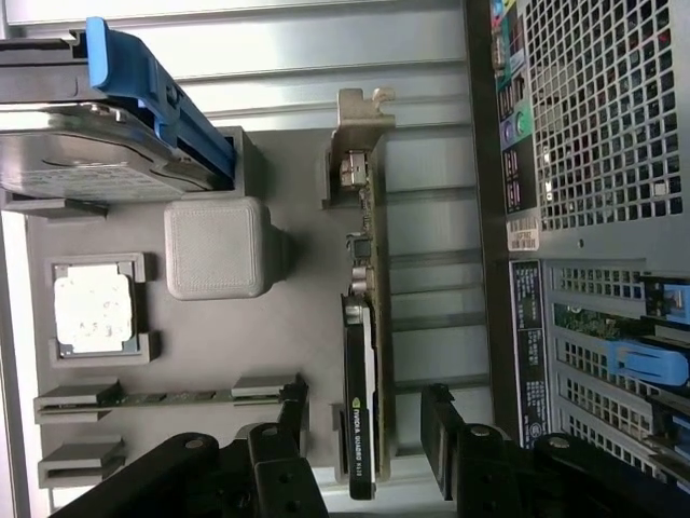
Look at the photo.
Say which is nearer to the lens: the black fan cover @ (356, 442) or the grey tray @ (280, 324).
black fan cover
Which has the larger depth value, the spot at pixel (527, 153) or the gpu @ (367, 291)?
spot at pixel (527, 153)
What distance separates the spot at pixel (402, 299) from the camera (millimeters)? Number only.
267
camera to the spot at pixel (464, 324) distance pls
(Unit: millimeters) Number only.
267
Does the spot at pixel (204, 70) sit beyond the 110 millimeters mark from the camera? Yes or no?
yes
The spot at pixel (546, 466): more than 50 millimeters from the lens or not? Yes or no?
yes
Estimate how far from the lens the spot at pixel (129, 83) is. (Unit: millimeters) Number only.
106
The spot at pixel (547, 132) is how far from the camera (millimeters)? Number only.
196
